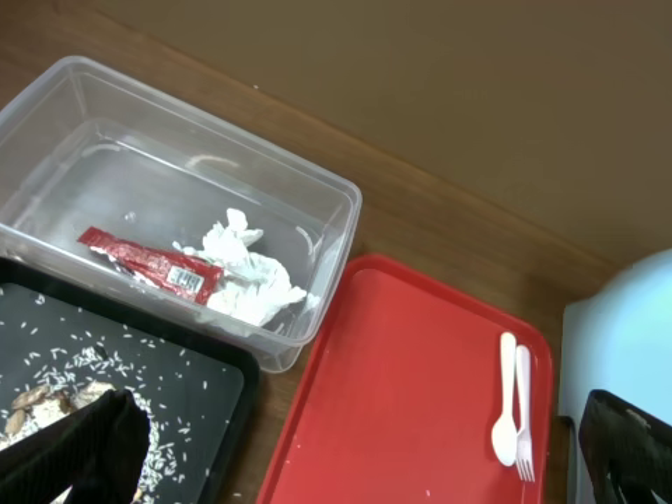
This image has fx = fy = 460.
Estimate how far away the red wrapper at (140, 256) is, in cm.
44.1
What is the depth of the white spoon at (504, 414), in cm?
53.3
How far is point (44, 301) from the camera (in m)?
0.42
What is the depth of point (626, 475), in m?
0.08
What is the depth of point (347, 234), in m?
0.45
